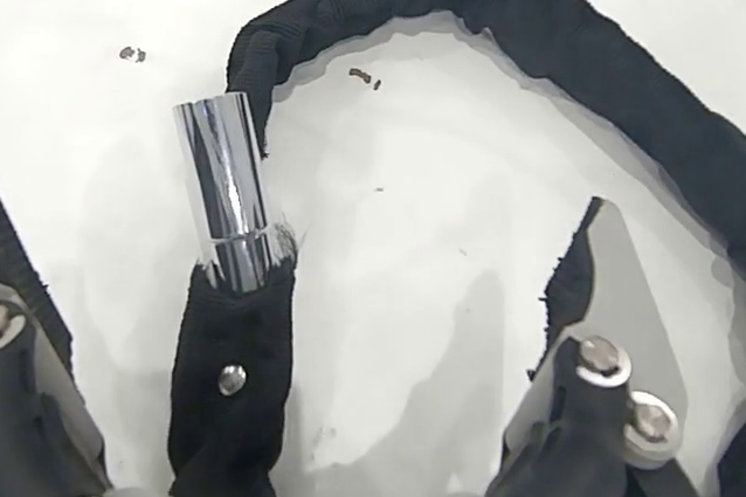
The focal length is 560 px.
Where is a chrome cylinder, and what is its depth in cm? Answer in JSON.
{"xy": [239, 239], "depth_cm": 13.4}
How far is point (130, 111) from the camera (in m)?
0.185
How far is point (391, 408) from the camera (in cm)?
14.9
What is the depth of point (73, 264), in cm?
16.2
